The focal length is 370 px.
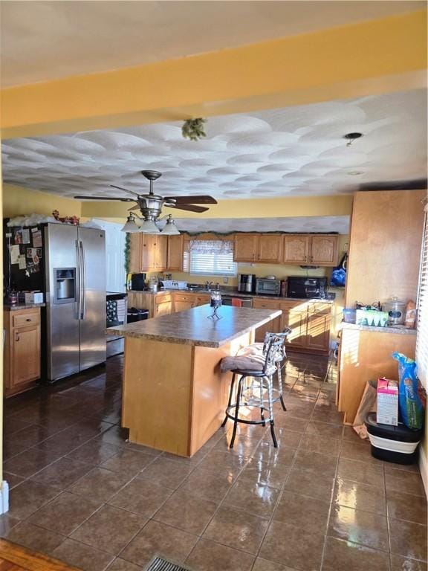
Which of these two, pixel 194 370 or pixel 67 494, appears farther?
pixel 194 370

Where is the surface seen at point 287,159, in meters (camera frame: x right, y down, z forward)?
(0.56, -0.96, 2.82)

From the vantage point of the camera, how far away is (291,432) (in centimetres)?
326

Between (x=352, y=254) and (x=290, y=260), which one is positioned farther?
(x=290, y=260)

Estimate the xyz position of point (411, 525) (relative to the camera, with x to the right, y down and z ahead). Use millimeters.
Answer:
(1137, 1381, 2125)

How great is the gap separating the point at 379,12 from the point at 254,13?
1.29 ft

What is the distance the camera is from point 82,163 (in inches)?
121

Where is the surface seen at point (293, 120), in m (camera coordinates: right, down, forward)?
(0.44, -0.92, 2.06)

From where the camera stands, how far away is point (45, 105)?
174 cm

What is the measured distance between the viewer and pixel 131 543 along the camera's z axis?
192 cm

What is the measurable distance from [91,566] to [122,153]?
2534 millimetres

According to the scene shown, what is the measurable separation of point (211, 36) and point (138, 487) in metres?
2.49

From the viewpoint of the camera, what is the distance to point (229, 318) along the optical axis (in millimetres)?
3611

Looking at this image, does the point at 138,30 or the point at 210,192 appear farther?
the point at 210,192

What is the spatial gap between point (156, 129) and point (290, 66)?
1.14m

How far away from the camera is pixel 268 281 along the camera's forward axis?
6.68m

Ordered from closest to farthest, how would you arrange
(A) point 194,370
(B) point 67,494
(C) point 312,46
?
1. (C) point 312,46
2. (B) point 67,494
3. (A) point 194,370

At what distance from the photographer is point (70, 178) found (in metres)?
3.70

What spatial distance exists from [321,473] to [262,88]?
2490mm

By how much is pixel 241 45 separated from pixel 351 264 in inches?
101

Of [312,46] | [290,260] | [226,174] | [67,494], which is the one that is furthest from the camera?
[290,260]

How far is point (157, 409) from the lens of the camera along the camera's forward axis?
9.43ft

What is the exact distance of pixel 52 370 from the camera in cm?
412
